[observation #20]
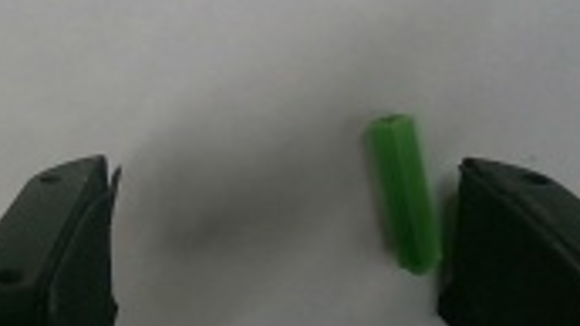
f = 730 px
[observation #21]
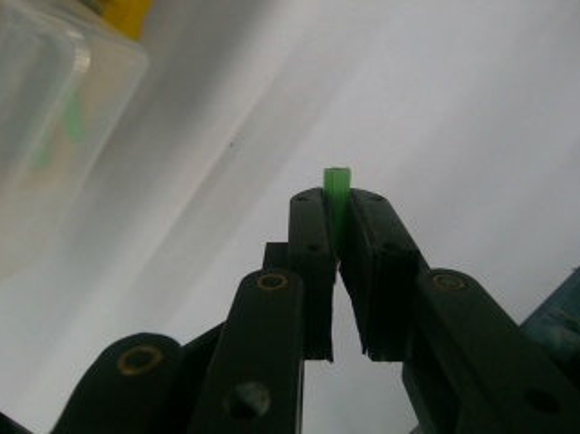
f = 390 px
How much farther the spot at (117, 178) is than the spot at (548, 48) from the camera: 0.045 meters.
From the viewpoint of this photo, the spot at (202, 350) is 0.066 meters away.
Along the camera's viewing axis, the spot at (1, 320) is 0.336 meters out.
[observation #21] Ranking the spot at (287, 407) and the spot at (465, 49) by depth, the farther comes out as the spot at (465, 49).
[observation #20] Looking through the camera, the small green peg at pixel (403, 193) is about 0.118 meters away.
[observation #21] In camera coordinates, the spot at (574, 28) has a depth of 0.250 meters.
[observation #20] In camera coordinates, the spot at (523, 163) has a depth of 0.121 meters.
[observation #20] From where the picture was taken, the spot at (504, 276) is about 0.090 meters away.
